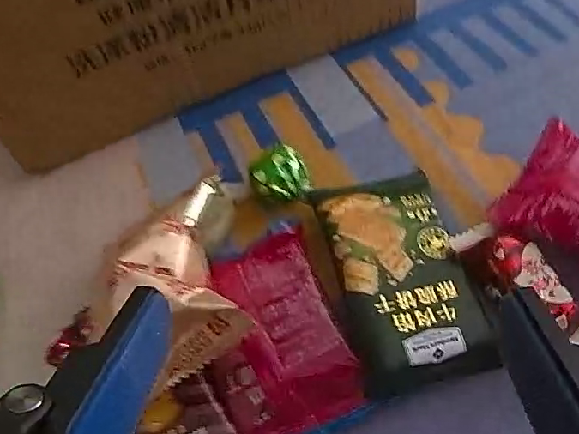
Prompt: Grasp planning: width of the green lollipop @ <278, 174>?
Response: 2.3 cm.

Prompt: Estimate the real-world distance between the green lollipop @ <278, 174> and the dark green cracker packet @ <416, 325>.
Response: 8.1 cm.

Prompt: I want to know how far the dark green cracker packet @ <416, 325> is from the camera.
Response: 16.7 cm.

Prompt: Give the depth of the green lollipop @ <278, 174> relative to the camera.
Response: 21.0 cm.

